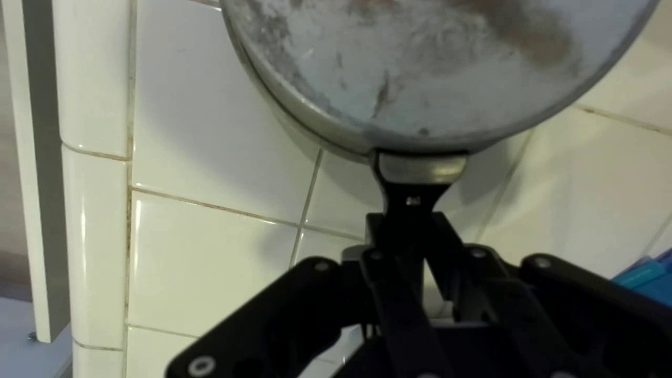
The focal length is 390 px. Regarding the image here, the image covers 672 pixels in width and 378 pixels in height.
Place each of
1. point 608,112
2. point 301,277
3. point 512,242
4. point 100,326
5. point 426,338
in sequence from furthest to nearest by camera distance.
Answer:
point 100,326
point 512,242
point 608,112
point 301,277
point 426,338

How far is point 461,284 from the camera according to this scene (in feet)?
0.42

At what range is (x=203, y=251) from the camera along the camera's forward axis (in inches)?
9.85

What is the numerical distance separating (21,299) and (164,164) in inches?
59.51

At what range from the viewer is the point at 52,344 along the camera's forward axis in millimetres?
1182

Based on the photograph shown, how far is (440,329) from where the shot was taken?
0.304 feet

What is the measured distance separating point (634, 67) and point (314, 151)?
0.17 m

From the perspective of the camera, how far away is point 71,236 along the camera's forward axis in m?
0.25

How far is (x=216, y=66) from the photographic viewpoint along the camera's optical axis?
19.8 cm

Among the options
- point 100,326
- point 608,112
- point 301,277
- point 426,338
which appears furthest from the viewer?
point 100,326

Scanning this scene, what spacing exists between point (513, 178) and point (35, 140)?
326 millimetres

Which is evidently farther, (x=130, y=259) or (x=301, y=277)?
(x=130, y=259)

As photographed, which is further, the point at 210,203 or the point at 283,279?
the point at 210,203

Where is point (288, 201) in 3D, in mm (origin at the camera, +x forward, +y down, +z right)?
(234, 6, -30)

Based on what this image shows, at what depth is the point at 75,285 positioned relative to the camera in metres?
0.26

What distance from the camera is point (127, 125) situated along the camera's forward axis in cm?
21.2

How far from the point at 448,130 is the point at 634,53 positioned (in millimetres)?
150

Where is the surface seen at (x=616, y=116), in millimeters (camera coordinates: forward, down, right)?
(214, -42, 154)

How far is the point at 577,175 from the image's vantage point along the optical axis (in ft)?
0.75

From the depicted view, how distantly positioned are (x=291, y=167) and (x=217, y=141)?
0.04 meters

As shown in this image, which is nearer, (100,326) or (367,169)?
(367,169)

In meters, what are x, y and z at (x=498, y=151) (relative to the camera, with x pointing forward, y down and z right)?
(0.222, -0.023, 0.092)

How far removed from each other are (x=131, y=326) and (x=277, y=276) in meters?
0.12
